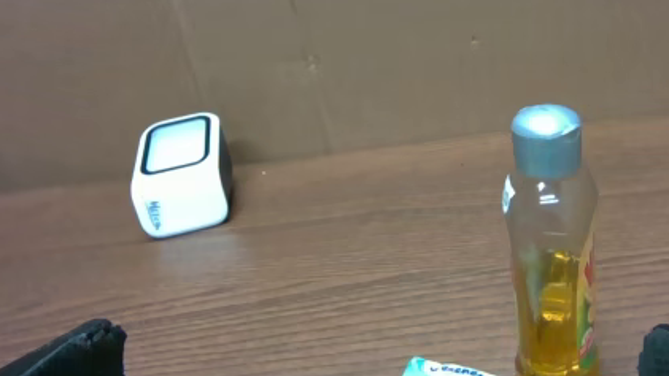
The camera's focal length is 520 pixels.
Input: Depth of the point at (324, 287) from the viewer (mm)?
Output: 421 mm.
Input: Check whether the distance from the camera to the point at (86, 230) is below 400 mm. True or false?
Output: False.
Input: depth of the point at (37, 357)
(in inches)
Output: 3.3 in.
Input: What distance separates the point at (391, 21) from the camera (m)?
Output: 0.560 m.
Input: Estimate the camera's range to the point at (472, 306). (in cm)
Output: 35.9 cm.
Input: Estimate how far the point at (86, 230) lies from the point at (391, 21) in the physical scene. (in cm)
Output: 41.5 cm.
